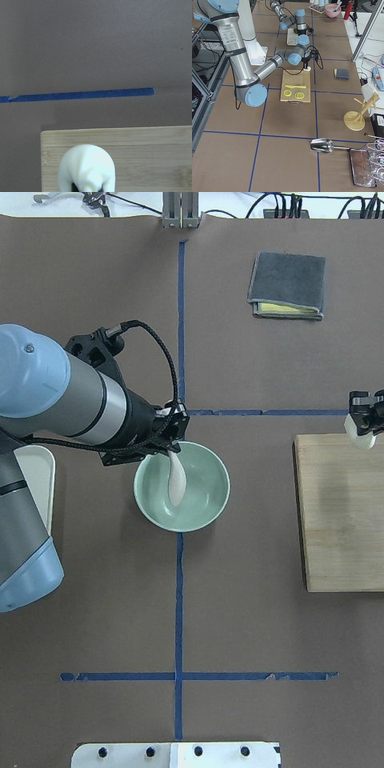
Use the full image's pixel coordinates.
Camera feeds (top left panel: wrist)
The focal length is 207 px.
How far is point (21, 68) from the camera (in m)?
0.308
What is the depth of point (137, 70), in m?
0.274
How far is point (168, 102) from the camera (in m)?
0.261
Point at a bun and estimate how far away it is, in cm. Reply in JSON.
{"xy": [87, 167], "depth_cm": 13.9}
